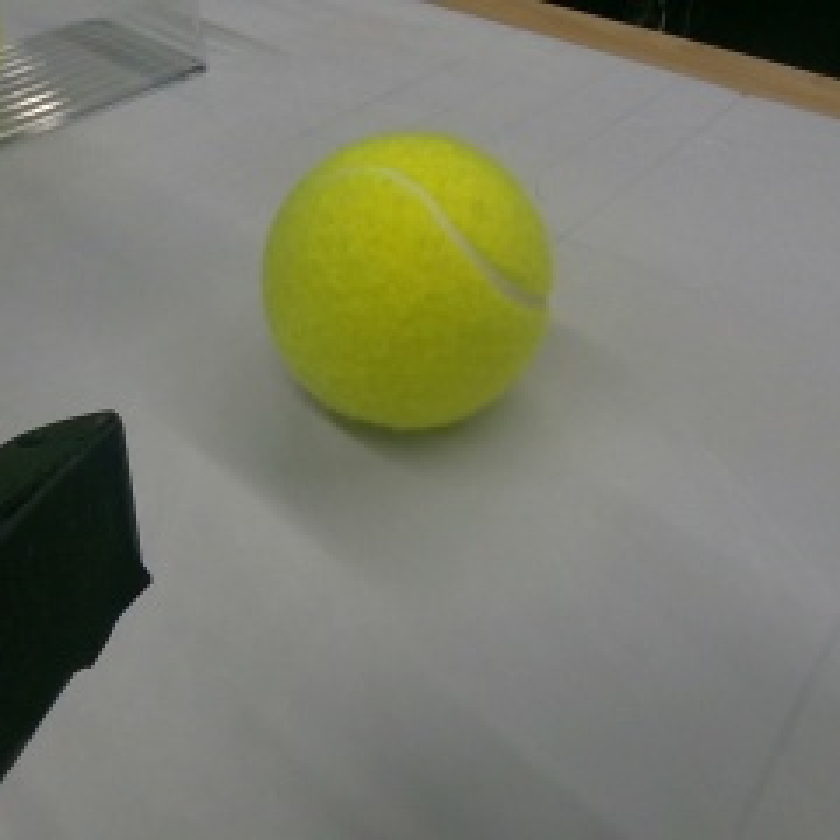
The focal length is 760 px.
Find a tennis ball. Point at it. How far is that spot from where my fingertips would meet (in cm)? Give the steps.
Where the fingertips would meet: at (492, 464), depth ≈ 11.2 cm
Tennis ball: at (404, 253), depth ≈ 14.3 cm
Forward = object depth - fingertip depth = 14.3 - 11.2 = 3.1 cm
Right of the fingertips ≈ -1.4 cm
Down from the fingertips ≈ -3.8 cm
Straight-line distance = √(forward² + right² + down²) = √(3.1² + (-1.4)² + (-3.8)²) = 5.1 cm
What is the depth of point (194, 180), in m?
0.274
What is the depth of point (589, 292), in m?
0.228
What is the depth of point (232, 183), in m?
0.272
